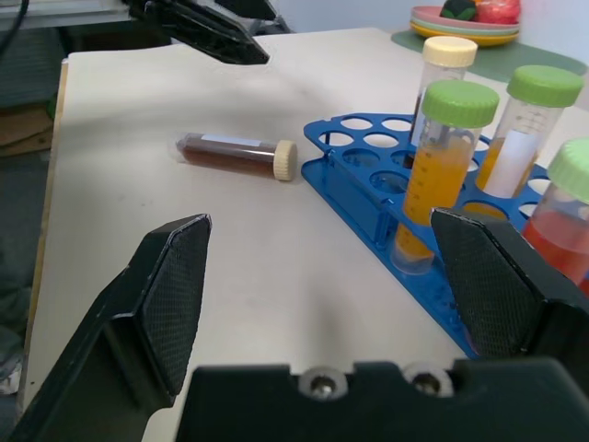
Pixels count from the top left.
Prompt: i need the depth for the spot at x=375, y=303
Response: 8.5 in

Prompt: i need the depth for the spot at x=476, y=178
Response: 9.6 in

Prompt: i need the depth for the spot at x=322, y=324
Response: 8.0 in

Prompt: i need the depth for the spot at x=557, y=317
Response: 2.4 in

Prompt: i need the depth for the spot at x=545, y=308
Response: 2.4 in

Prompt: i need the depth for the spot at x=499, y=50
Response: 24.4 in

